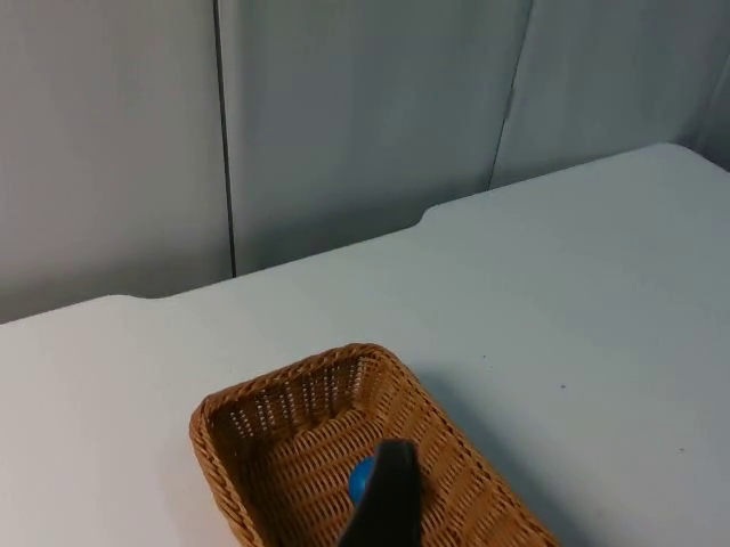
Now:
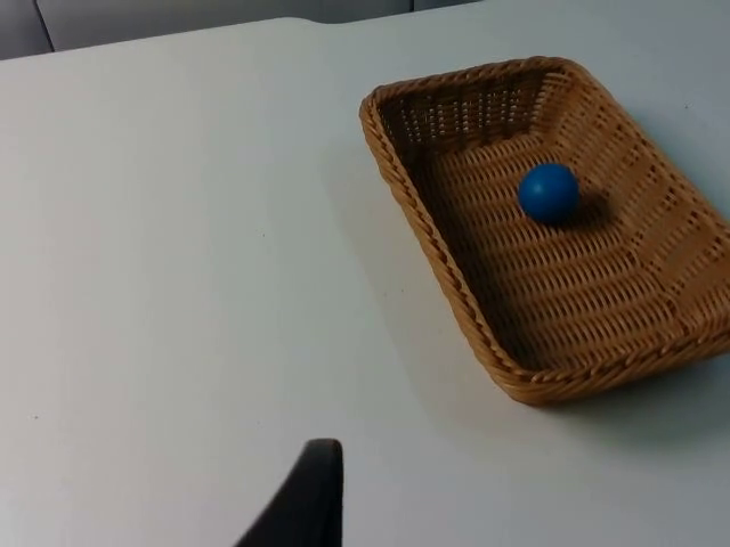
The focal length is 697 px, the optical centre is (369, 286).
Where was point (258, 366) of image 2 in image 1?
out of view
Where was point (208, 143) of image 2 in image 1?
[32, 460]
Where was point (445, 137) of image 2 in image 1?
[275, 427]
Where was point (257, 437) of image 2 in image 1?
out of view
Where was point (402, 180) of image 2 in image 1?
[236, 509]
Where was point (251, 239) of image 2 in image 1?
out of view
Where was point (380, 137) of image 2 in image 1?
[211, 458]
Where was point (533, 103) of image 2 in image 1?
[352, 382]
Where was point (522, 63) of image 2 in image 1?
[337, 353]
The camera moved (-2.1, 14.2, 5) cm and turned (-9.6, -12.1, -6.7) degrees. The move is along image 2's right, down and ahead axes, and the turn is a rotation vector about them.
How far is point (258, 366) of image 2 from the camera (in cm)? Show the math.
Match in image 1: out of view, so can't triangulate
Depth by eye ~ 46.9 cm
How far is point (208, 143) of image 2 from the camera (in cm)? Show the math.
Match in image 1: (32, 460)
Lens distortion: small
Without the rotation = (32, 460) rotated by (9.6, 12.1, 6.7) degrees = (195, 303)
Disparity in y = 303 - 143 = 160 px
Pixels from centre = 303 - 286 = 17 px
Depth = (focal length * move down - pixels from centre * move ahead) / disparity = (697 * 14.2 - 17 * 5) / 160 = (9897.4 - 85) / 160 = 9812.4 / 160 = 61.3 cm
